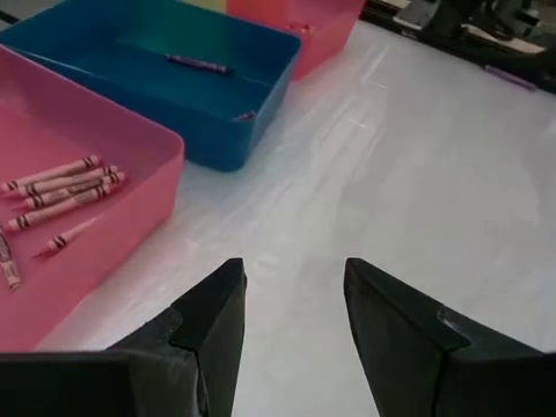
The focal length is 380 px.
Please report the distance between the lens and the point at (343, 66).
56.7 cm.
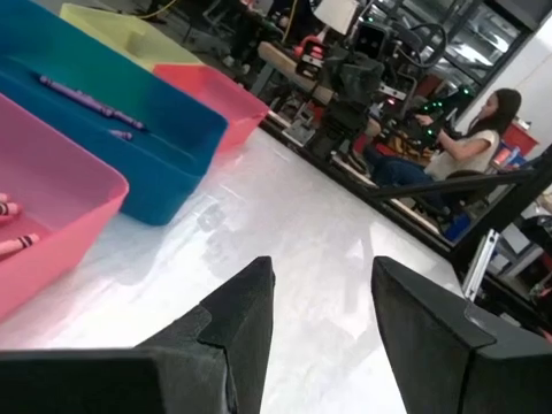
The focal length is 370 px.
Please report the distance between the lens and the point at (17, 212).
26.2 cm.
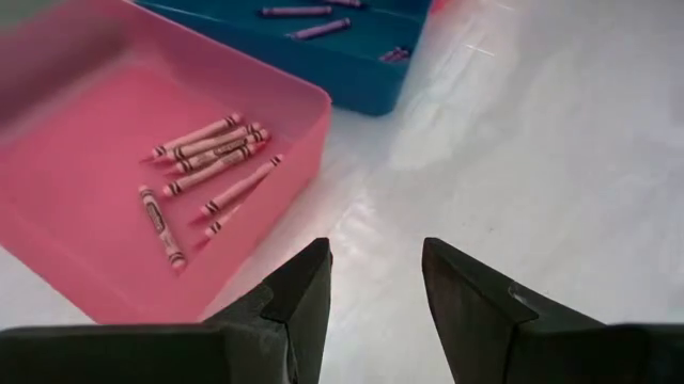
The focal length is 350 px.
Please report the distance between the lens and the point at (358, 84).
28.6 cm.
